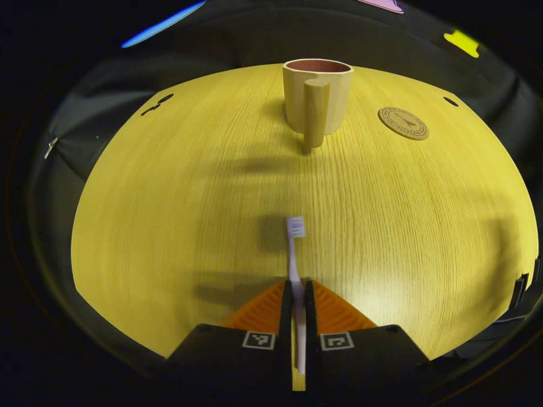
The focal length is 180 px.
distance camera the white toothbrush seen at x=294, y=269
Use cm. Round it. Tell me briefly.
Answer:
14 cm or so.
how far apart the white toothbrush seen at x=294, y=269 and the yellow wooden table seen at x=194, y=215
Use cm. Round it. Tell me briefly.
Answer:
Best guess: 12 cm.
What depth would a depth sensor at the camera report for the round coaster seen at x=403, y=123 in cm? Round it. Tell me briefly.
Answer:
Estimated at 20 cm.
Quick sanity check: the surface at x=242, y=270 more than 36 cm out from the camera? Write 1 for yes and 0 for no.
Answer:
0
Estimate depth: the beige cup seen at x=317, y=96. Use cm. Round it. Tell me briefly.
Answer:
11 cm, roughly.
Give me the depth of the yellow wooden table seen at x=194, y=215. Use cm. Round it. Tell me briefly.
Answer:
It's 18 cm away.
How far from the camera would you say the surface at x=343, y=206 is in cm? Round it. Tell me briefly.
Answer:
The surface at x=343, y=206 sits about 16 cm away.
